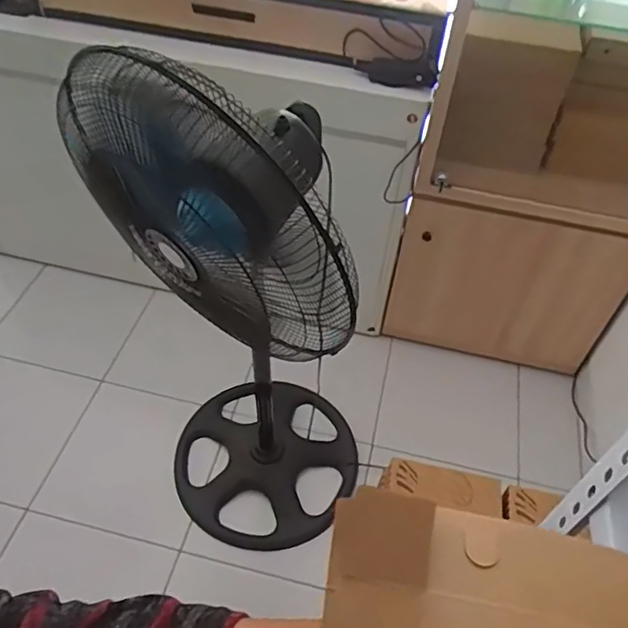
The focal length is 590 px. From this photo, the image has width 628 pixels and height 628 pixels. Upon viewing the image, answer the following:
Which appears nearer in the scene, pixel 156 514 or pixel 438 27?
pixel 438 27

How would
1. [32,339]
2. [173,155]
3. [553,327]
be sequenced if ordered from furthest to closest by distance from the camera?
1. [32,339]
2. [553,327]
3. [173,155]

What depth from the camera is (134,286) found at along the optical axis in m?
1.979

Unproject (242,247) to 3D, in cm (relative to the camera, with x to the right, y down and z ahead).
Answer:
(-10.4, -9.7, 85.7)

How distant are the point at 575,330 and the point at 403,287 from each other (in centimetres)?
48.9

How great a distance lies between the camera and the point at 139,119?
653 millimetres

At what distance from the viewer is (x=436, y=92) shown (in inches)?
51.62

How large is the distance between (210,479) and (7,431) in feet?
1.952

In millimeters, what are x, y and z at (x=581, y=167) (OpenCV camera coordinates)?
(669, -366, 1477)

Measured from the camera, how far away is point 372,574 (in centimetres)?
33.6

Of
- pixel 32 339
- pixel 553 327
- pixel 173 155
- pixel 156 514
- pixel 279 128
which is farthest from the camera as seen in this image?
pixel 32 339

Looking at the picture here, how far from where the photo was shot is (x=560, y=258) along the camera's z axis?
1.508 meters

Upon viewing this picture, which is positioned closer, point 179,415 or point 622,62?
point 622,62

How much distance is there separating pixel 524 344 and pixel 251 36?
3.677ft

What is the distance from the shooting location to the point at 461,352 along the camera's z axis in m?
1.831

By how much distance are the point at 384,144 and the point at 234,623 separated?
48.17 inches

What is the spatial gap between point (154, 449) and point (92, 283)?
688 mm

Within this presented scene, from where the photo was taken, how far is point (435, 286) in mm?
1668

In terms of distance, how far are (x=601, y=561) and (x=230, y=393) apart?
1.410m

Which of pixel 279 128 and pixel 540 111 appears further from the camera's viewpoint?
pixel 540 111

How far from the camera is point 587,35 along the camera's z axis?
1254 mm

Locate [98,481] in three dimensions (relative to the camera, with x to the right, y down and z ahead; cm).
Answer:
(-56.3, 43.8, 154.4)

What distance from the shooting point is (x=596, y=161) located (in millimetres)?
1459
